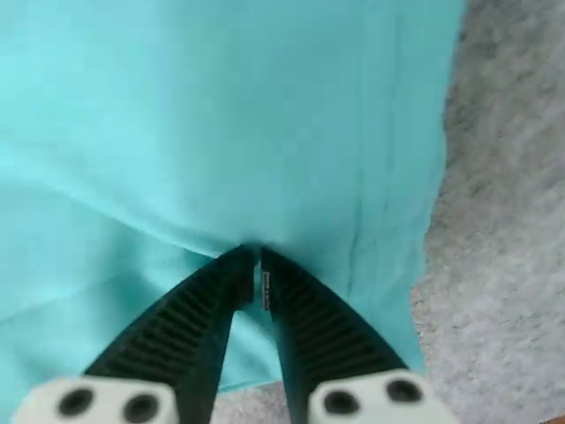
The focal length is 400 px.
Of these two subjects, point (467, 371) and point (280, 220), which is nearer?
point (280, 220)

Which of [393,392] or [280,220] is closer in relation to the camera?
[393,392]

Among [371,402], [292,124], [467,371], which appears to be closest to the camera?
[371,402]

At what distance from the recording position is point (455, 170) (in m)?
0.164

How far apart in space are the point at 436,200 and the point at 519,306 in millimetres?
76

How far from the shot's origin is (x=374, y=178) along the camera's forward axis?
0.501ft

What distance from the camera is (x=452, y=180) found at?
0.544 ft

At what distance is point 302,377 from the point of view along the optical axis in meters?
0.083

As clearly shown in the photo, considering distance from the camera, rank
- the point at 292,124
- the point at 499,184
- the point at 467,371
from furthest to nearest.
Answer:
1. the point at 467,371
2. the point at 499,184
3. the point at 292,124

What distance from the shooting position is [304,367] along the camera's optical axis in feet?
0.280

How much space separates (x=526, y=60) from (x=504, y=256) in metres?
0.085

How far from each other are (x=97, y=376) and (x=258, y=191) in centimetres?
8.3

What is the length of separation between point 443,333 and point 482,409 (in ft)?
0.233

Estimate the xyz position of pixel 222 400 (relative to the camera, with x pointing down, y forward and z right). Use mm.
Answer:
(119, 247, -33)

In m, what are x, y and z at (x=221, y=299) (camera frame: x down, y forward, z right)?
(0.025, 0.107, -0.015)

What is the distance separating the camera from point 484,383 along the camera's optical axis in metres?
0.227

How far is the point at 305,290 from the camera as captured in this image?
111 mm

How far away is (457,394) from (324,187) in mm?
167

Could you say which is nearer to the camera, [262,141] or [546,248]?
[262,141]

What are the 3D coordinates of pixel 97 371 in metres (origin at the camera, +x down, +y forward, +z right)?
(0.033, 0.082, -0.036)

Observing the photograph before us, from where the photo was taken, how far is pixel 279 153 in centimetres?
14.3

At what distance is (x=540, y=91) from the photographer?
5.72 inches

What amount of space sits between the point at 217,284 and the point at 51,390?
48mm
